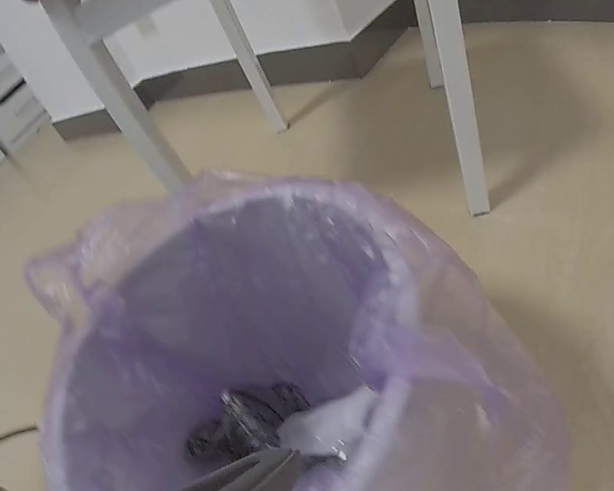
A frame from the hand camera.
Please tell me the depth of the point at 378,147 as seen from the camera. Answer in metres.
about 0.676 m
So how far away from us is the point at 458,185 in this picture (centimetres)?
about 53.5 cm
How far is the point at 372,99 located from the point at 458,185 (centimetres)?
about 34.8 cm
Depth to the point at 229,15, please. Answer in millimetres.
about 683 mm
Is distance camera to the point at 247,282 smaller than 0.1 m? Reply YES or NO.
NO
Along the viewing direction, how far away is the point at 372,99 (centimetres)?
about 79.8 cm
